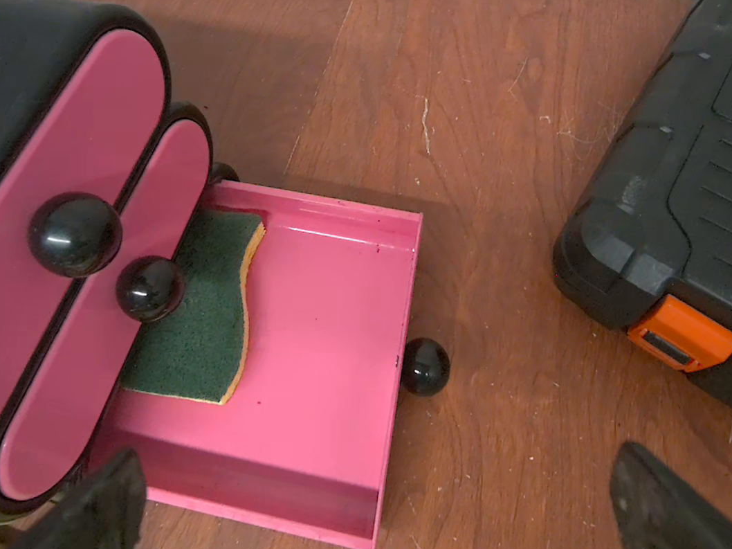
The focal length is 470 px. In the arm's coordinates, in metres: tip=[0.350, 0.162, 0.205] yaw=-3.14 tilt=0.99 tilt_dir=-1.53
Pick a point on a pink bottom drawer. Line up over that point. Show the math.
Pink bottom drawer: at (281, 458)
Going straight down, the gripper lands at: (401, 487)
Gap right in the image ≈ -0.070 m
Gap up in the image ≈ 0.012 m
Image right, in the arm's axes = (cos(yaw), sin(yaw)) = (cos(-3.14), sin(-3.14)) = (-1.000, -0.002)
Image up, in the arm's axes = (-sin(yaw), cos(yaw)) = (0.002, -1.000)
Move = gap right · image right + gap up · image up = -0.070 · (-1.000, -0.002) + 0.012 · (0.002, -1.000) = (0.070, -0.012) m
New position = tip + move = (0.350, 0.162) + (0.070, -0.012) = (0.420, 0.150) m
Length of the move = √(0.070² + (-0.012)²) = 0.071 m
Already lined up (within 0.02 m)? 0.071 ≥ 0.02, so no
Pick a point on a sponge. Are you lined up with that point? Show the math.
Sponge: at (189, 354)
Going straight down, the gripper lands at: (401, 487)
Gap right in the image ≈ -0.124 m
Gap up in the image ≈ 0.061 m
Image right, in the arm's axes = (cos(yaw), sin(yaw)) = (cos(-3.14), sin(-3.14)) = (-1.000, -0.002)
Image up, in the arm's axes = (-sin(yaw), cos(yaw)) = (0.002, -1.000)
Move = gap right · image right + gap up · image up = -0.124 · (-1.000, -0.002) + 0.061 · (0.002, -1.000) = (0.124, -0.061) m
New position = tip + move = (0.350, 0.162) + (0.124, -0.061) = (0.474, 0.101) m
Length of the move = √(0.124² + (-0.061)²) = 0.138 m
Lined up (within 0.02 m)? 0.138 ≥ 0.02, so no
